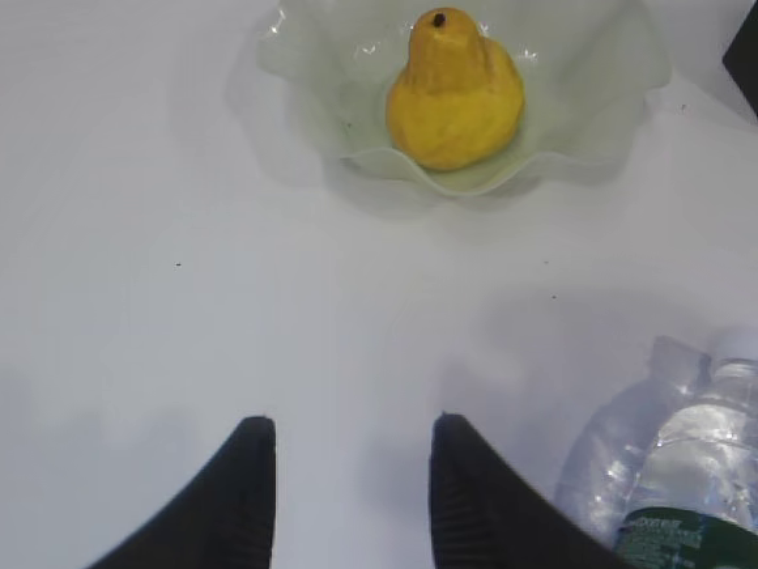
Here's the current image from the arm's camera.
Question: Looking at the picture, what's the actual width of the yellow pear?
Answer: To grasp the yellow pear, the gripper must open about 6.6 cm.

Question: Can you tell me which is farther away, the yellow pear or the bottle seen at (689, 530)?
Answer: Between the yellow pear and the bottle seen at (689, 530), the greater distance from the camera belongs to the yellow pear.

